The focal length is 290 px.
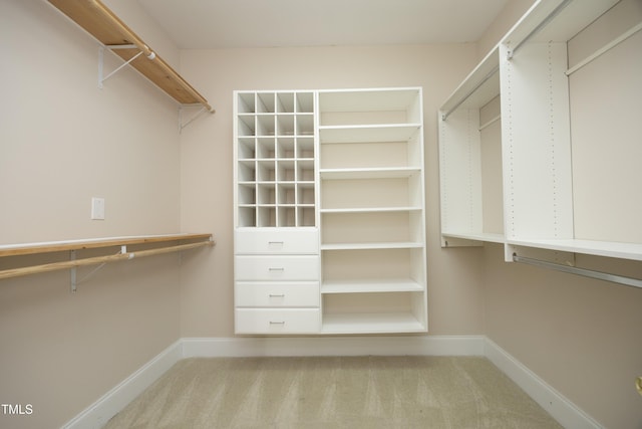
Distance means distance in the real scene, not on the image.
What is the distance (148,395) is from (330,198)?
1.87 meters

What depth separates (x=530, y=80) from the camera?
4.77 ft

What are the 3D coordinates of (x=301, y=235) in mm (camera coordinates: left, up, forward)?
(140, -151, 2053)

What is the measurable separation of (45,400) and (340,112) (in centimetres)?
251

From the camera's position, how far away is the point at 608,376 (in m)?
1.31

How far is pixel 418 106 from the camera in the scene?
82.7 inches

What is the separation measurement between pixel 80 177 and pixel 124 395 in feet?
4.31

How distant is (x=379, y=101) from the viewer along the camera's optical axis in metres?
2.28

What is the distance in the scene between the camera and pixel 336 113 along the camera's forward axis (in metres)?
2.47

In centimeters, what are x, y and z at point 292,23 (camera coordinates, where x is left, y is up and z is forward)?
(22, 144, 217)

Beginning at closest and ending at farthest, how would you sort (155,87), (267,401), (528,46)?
(528,46)
(267,401)
(155,87)

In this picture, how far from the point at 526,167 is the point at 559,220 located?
0.31 meters

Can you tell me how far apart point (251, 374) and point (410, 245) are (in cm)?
150

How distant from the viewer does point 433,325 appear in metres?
2.37

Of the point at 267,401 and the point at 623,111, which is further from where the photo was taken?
the point at 267,401

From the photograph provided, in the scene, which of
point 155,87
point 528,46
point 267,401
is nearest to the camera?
point 528,46

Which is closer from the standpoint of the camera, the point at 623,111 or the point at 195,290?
the point at 623,111

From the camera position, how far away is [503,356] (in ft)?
6.84

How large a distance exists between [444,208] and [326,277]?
3.67 feet

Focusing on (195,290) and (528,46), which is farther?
(195,290)

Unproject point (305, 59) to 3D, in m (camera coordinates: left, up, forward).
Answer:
(0.13, 1.32, 2.45)

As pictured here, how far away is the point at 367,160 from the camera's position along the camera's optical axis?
245cm

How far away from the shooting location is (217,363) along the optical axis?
2.28 meters
